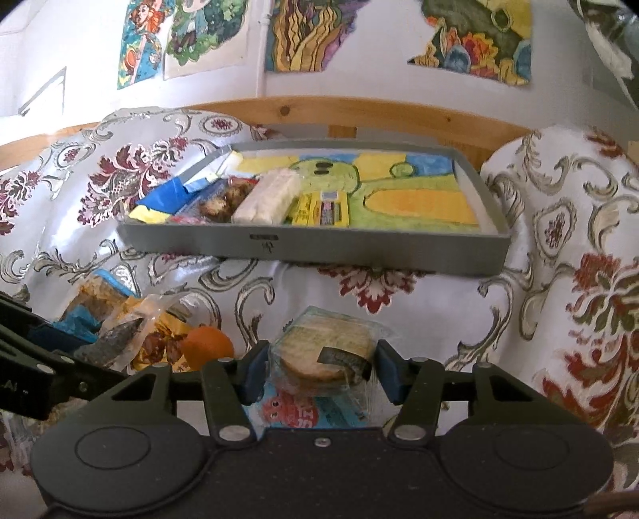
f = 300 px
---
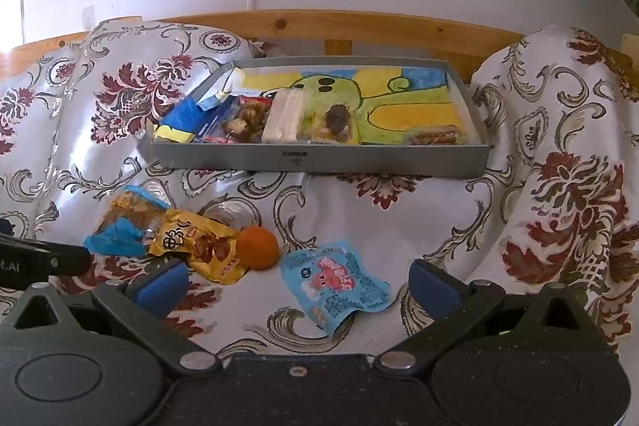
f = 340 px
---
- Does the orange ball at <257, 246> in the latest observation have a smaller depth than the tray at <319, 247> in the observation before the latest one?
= nope
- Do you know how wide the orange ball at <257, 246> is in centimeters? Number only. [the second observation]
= 3.7
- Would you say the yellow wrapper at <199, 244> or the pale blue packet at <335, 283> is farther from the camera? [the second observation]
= yellow wrapper
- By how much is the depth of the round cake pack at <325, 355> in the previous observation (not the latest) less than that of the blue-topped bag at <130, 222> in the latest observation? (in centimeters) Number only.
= 16.9
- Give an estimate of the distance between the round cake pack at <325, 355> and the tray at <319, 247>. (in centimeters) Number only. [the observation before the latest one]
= 10.5
